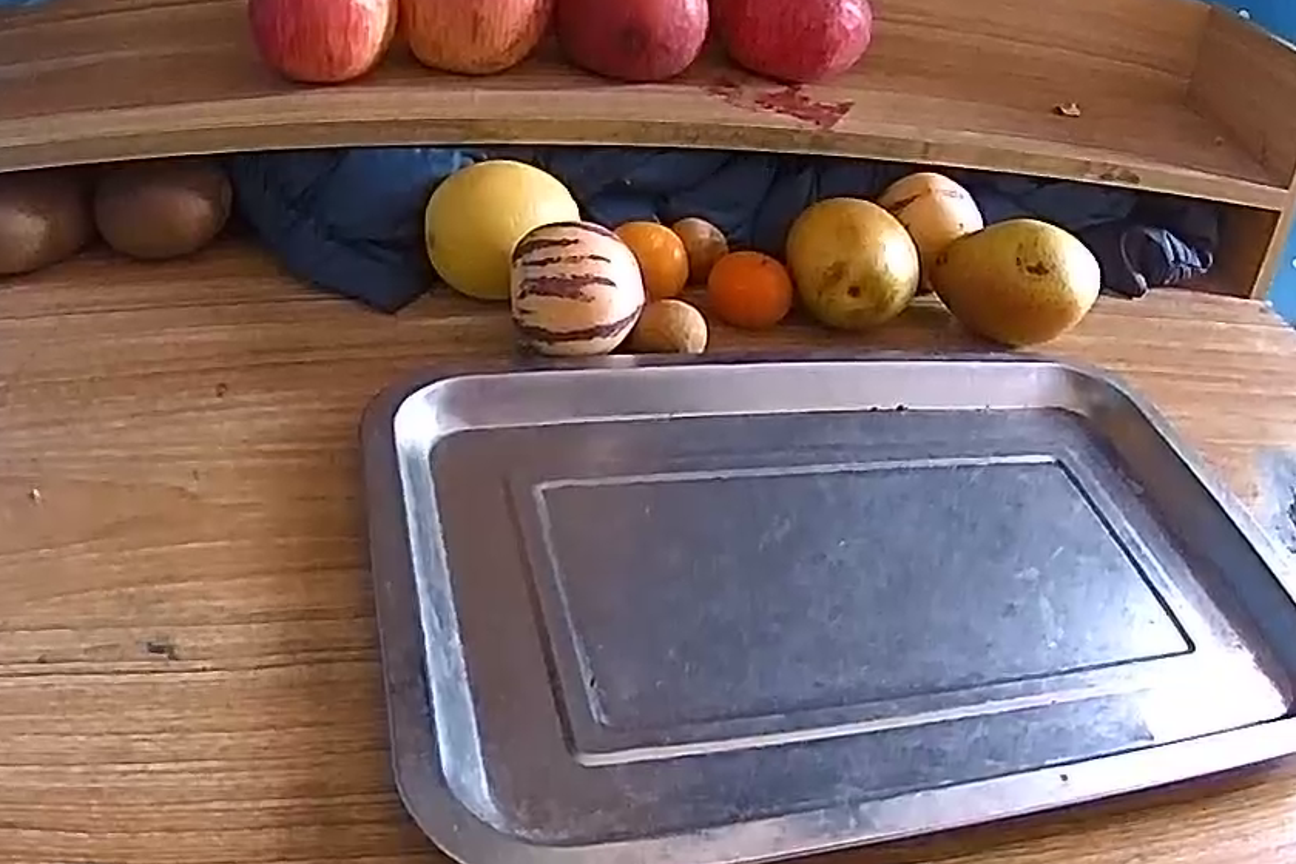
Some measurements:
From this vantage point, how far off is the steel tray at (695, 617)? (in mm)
323 mm

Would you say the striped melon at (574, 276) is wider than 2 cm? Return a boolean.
true

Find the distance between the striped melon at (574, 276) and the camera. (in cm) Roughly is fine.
37 cm

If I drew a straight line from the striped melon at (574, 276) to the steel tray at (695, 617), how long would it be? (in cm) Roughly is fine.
13 cm

